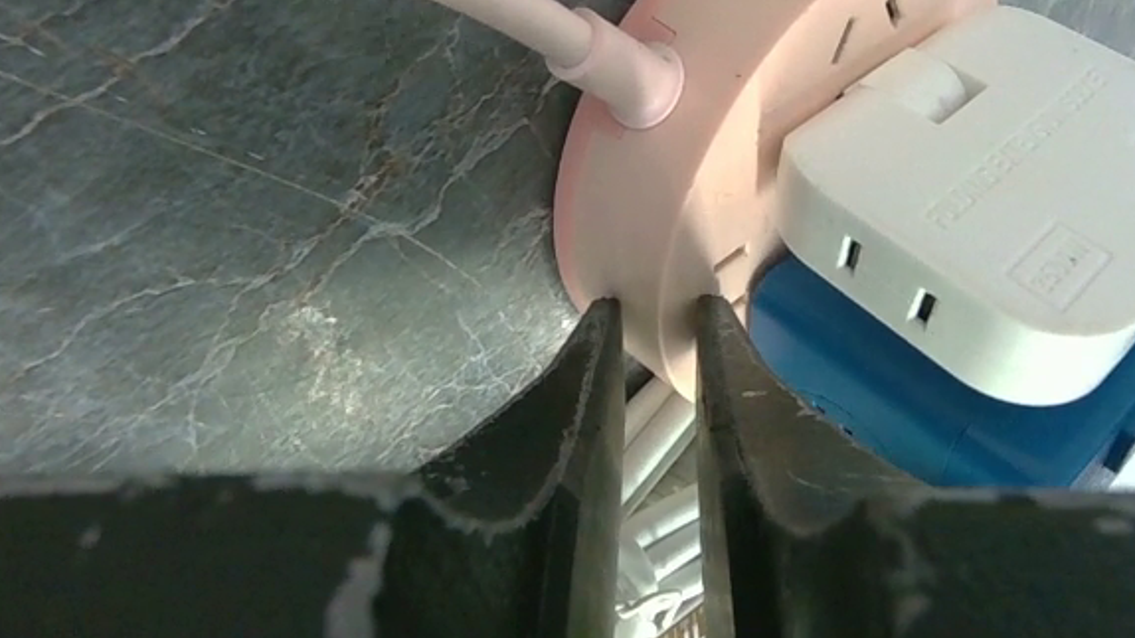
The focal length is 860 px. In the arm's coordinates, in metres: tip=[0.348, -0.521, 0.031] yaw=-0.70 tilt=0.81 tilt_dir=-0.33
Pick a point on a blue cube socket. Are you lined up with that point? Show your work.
Blue cube socket: pixel (971, 439)
Where the gripper would land if lowered vertically: (574, 253)
Gap right in the picture ≈ 0.016 m
Gap up in the picture ≈ -0.004 m
Picture right, in the arm's axes = (cos(yaw), sin(yaw)) = (cos(-0.70), sin(-0.70)) = (0.765, -0.644)
Picture up, in the arm's axes = (-sin(yaw), cos(yaw)) = (0.644, 0.765)
Move = gap right · picture right + gap up · picture up = 0.016 · (0.765, -0.644) + (-0.004) · (0.644, 0.765) = (0.010, -0.013) m
Target = tip + move = (0.348, -0.521) + (0.010, -0.013) = (0.358, -0.534) m
Distance to move = √(0.010² + (-0.013)²) = 0.016 m
Lined up (within 0.02 m)? 0.016 < 0.02, so yes
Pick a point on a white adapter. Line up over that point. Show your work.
White adapter: pixel (1013, 182)
Where the gripper would land if lowered vertically: (574, 253)
Gap right in the picture ≈ 0.032 m
Gap up in the picture ≈ 0.032 m
Picture right, in the arm's axes = (cos(yaw), sin(yaw)) = (cos(-0.70), sin(-0.70)) = (0.765, -0.644)
Picture up, in the arm's axes = (-sin(yaw), cos(yaw)) = (0.644, 0.765)
Move = gap right · picture right + gap up · picture up = 0.032 · (0.765, -0.644) + 0.032 · (0.644, 0.765) = (0.045, 0.004) m
Target = tip + move = (0.348, -0.521) + (0.045, 0.004) = (0.393, -0.517) m
Distance to move = √(0.045² + 0.004²) = 0.045 m
Lined up before the move (within 0.02 m)? 0.045 ≥ 0.02, so no
